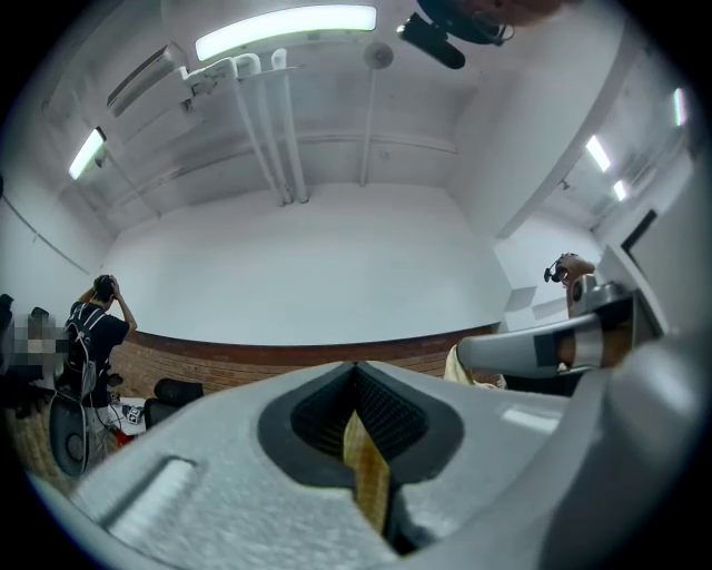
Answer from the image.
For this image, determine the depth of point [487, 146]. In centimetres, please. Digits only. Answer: 105.8
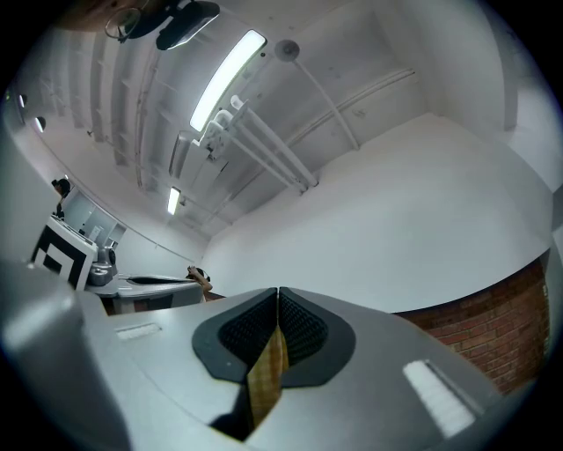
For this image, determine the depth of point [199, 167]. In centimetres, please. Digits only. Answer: 156.8
